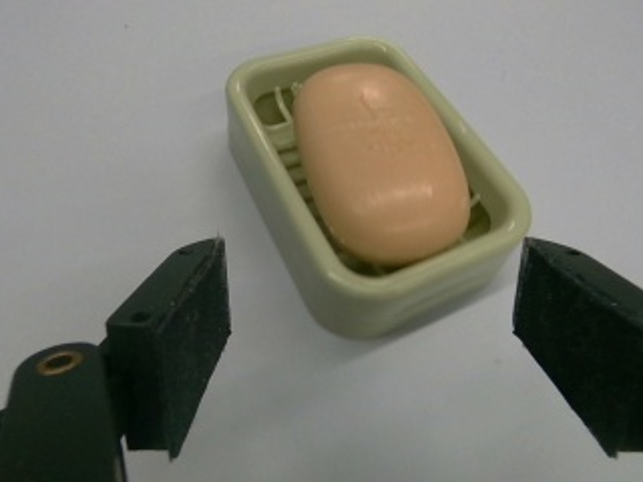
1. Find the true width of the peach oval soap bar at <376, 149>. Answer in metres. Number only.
0.056
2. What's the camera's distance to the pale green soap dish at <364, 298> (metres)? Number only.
0.137
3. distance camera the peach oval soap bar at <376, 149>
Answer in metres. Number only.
0.156
